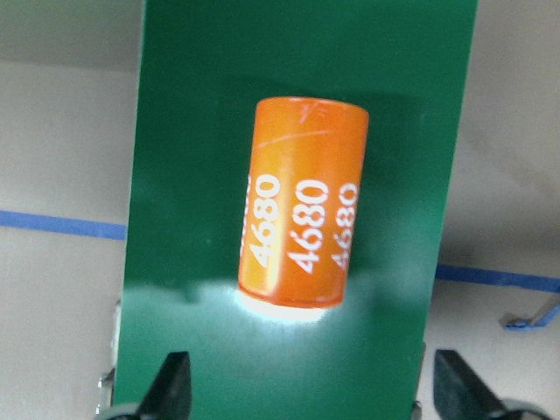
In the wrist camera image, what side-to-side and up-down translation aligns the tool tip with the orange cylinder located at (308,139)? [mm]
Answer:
left by 3, then up by 85
